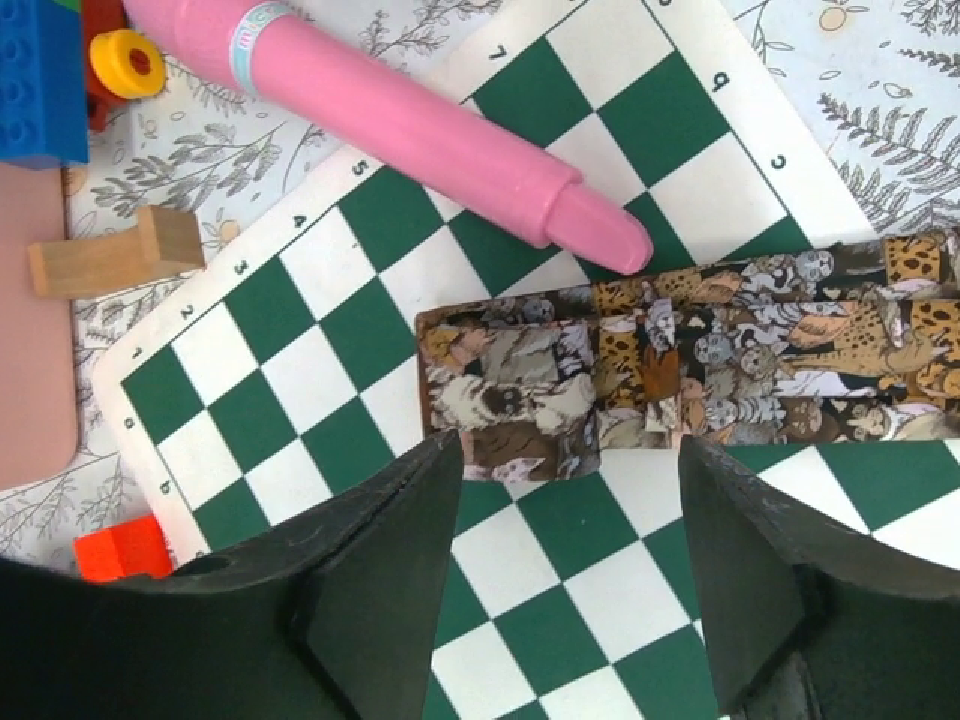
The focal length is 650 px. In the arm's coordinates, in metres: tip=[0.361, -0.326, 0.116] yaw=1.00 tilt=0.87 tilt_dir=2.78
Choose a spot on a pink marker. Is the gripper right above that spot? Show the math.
Pink marker: pixel (245, 44)
Going straight down, the gripper lands at: (627, 410)
Gap right in the picture ≈ -0.142 m
Gap up in the picture ≈ 0.137 m
Picture right, in the arm's axes = (cos(yaw), sin(yaw)) = (cos(1.00), sin(1.00)) = (0.540, 0.841)
Picture up, in the arm's axes = (-sin(yaw), cos(yaw)) = (-0.841, 0.540)
Move = gap right * picture right + gap up * picture up = -0.142 * (0.540, 0.841) + 0.137 * (-0.841, 0.540) = (-0.192, -0.045) m
Goal = tip + move = (0.361, -0.326) + (-0.192, -0.045) = (0.169, -0.371) m
Distance to move = sqrt((-0.192)^2 + (-0.045)^2) = 0.197 m
Lined up (within 0.02 m)? 0.197 >= 0.02, so no
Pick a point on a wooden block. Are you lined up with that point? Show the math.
Wooden block: pixel (90, 266)
Going straight down, the gripper lands at: (627, 410)
Gap right in the picture ≈ -0.254 m
Gap up in the picture ≈ 0.060 m
Picture right, in the arm's axes = (cos(yaw), sin(yaw)) = (cos(1.00), sin(1.00)) = (0.540, 0.841)
Picture up, in the arm's axes = (-sin(yaw), cos(yaw)) = (-0.841, 0.540)
Move = gap right * picture right + gap up * picture up = -0.254 * (0.540, 0.841) + 0.060 * (-0.841, 0.540) = (-0.188, -0.181) m
Goal = tip + move = (0.361, -0.326) + (-0.188, -0.181) = (0.173, -0.507) m
Distance to move = sqrt((-0.188)^2 + (-0.181)^2) = 0.261 m
Lined up (within 0.02 m)? 0.261 >= 0.02, so no
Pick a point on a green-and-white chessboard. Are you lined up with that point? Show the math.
Green-and-white chessboard: pixel (258, 396)
Going straight down, the gripper lands at: (627, 410)
Gap right in the picture ≈ -0.171 m
Gap up in the picture ≈ 0.000 m
Picture right, in the arm's axes = (cos(yaw), sin(yaw)) = (cos(1.00), sin(1.00)) = (0.540, 0.841)
Picture up, in the arm's axes = (-sin(yaw), cos(yaw)) = (-0.841, 0.540)
Move = gap right * picture right + gap up * picture up = -0.171 * (0.540, 0.841) + 0.000 * (-0.841, 0.540) = (-0.092, -0.144) m
Goal = tip + move = (0.361, -0.326) + (-0.092, -0.144) = (0.269, -0.470) m
Distance to move = sqrt((-0.092)^2 + (-0.144)^2) = 0.171 m
Lined up (within 0.02 m)? 0.171 >= 0.02, so no
